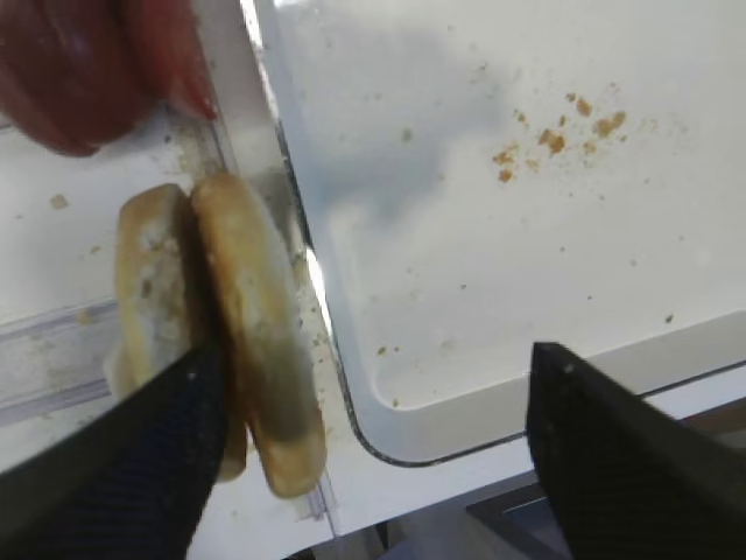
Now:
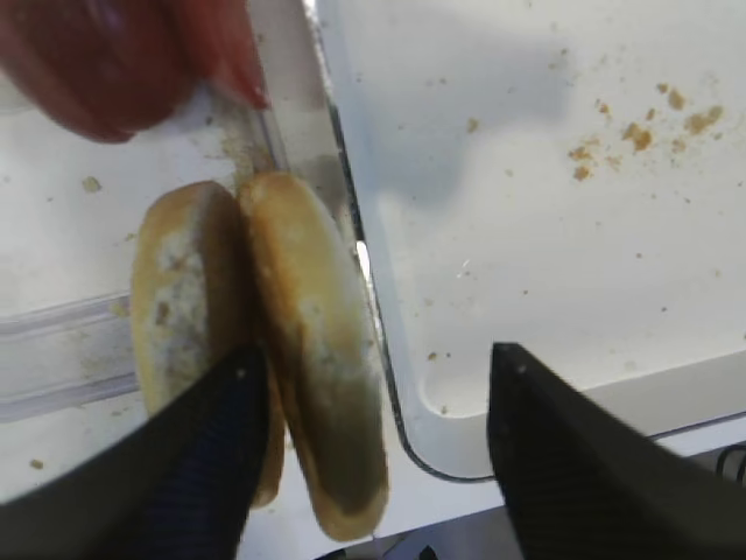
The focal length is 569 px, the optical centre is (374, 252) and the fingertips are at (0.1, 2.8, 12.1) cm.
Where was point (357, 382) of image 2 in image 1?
[286, 340]
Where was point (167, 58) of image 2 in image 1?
[126, 78]
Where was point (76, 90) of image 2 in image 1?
[46, 107]
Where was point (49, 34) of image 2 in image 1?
[24, 58]
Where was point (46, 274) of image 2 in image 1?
[16, 289]
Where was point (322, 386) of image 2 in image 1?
[257, 345]
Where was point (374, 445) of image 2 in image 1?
[306, 396]
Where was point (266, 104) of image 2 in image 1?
[215, 114]
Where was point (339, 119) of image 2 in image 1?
[283, 130]
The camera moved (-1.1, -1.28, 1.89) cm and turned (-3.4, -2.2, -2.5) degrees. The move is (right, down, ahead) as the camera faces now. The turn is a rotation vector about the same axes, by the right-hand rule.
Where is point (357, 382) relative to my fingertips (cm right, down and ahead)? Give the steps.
Match in image 1: (286, 340)
Lens distortion: small
With the camera's turn undone = (286, 340) rotated by (3.4, 2.2, 2.5) degrees = (306, 302)
Disparity in y = 302 - 382 = -80 px
Pixels from centre = 302 - 252 = 50 px
Depth = (focal length · move down - pixels from centre · move ahead) / disparity = (569 · (-1.28) - 50 · 1.89) / (-80) = (-728.32 - 94.5) / (-80) = -822.82 / (-80) = 10.3 cm
Right of the camera = (x - centre x) · depth / focal length = (357 - 374) · 10.3 / 569 = -0.3 cm
Down from the camera = (y - centre y) · depth / focal length = (382 - 252) · 10.3 / 569 = 2.4 cm
Offset = (right, down, depth) - fingertips = (-0.3, 2.4, 10.3) - (0.1, 2.8, 12.1) = (-0.4, -0.4, -1.8) cm
Between the fingers? maybe
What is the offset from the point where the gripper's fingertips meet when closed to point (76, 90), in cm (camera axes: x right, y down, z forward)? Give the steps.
Match in image 1: (46, 107)
Lens distortion: small
With the camera's turn undone = (46, 107) rotated by (3.4, 2.2, 2.5) degrees = (76, 60)
Disparity in y = 60 - 90 = -30 px
Pixels from centre = 60 - 252 = -192 px
Depth = (focal length · move down - pixels from centre · move ahead) / disparity = (569 · (-1.28) - (-192) · 1.89) / (-30) = (-728.32 - (-362.88)) / (-30) = -365.44 / (-30) = 12.2 cm
Right of the camera = (x - centre x) · depth / focal length = (76 - 374) · 12.2 / 569 = -6.4 cm
Down from the camera = (y - centre y) · depth / focal length = (90 - 252) · 12.2 / 569 = -3.5 cm
Offset = (right, down, depth) - fingertips = (-6.4, -3.5, 12.2) - (0.1, 2.8, 12.1) = (-6.5, -6.3, 0.1) cm
Between the fingers? no
